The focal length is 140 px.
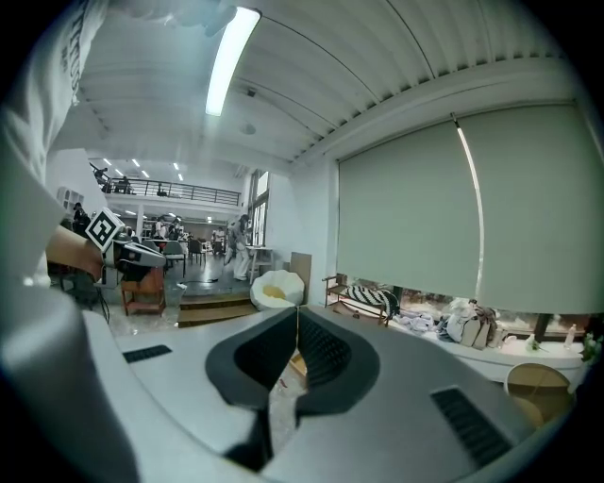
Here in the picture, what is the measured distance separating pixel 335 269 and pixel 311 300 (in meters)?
0.663

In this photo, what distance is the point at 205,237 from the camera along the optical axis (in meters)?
4.564

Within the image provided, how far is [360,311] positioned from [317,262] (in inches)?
38.08

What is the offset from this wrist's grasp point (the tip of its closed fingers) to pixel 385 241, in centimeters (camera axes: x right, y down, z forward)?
(101.8, -2.9, 142.7)

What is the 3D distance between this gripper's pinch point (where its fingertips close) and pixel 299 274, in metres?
2.506

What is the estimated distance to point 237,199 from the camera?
5181 mm

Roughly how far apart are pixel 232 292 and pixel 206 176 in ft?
15.085

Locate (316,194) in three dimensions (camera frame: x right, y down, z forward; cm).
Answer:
(28.4, -73.7, 231.0)

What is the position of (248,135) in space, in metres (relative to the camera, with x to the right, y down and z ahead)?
(-0.837, -1.709, 1.978)

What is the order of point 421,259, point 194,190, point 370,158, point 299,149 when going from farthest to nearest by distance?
1. point 194,190
2. point 299,149
3. point 370,158
4. point 421,259

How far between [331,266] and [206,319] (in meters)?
1.946

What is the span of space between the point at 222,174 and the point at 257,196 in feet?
5.332

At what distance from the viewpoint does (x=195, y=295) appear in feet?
6.516

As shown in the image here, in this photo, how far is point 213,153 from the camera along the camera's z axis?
203.9cm

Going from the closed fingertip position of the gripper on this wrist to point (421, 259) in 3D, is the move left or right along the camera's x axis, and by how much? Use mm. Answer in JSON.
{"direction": "right", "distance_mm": 1242}

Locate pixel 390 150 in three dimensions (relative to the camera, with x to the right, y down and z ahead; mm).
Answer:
(1137, -1112, 1445)

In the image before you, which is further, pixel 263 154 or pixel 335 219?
pixel 263 154

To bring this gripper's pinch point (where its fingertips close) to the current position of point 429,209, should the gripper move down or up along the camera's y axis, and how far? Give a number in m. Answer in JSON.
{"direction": "up", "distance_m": 0.346}

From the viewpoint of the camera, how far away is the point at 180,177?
4081mm

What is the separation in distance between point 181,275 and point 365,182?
3991 millimetres

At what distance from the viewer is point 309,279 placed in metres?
2.343

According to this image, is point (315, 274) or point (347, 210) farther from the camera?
point (315, 274)

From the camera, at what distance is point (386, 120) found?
1.245 metres

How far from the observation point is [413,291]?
1354 millimetres

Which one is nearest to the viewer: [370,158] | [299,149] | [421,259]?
[421,259]

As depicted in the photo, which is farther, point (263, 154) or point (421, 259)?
point (263, 154)

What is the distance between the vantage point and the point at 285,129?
1.881 metres
